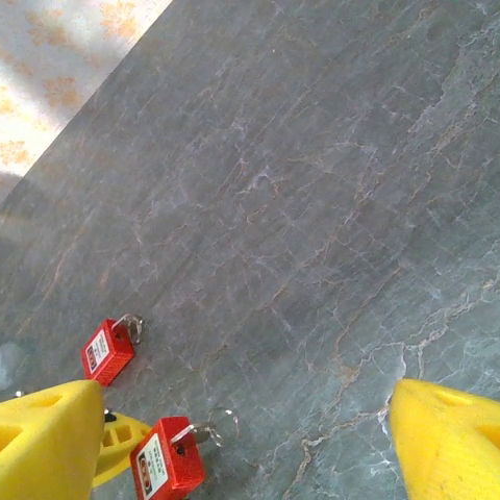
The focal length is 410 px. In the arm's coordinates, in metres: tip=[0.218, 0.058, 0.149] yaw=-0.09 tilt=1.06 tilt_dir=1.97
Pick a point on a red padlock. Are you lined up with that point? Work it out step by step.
Red padlock: at (166, 464)
Spot straight below the gripper: (439, 415)
Gap right in the picture: about -0.135 m
Gap up in the picture: about -0.023 m
Picture right, in the arm's axes = (cos(yaw), sin(yaw)) = (cos(-0.09), sin(-0.09)) = (0.996, -0.090)
Picture up, in the arm's axes = (-sin(yaw), cos(yaw)) = (0.090, 0.996)
Move = gap right * picture right + gap up * picture up = -0.135 * (0.996, -0.090) + (-0.023) * (0.090, 0.996) = (-0.137, -0.011) m
Target = tip + move = (0.218, 0.058) + (-0.137, -0.011) = (0.081, 0.047) m
Length of the move = sqrt((-0.137)^2 + (-0.011)^2) = 0.137 m
Lined up (within 0.02 m)? 0.137 >= 0.02, so no
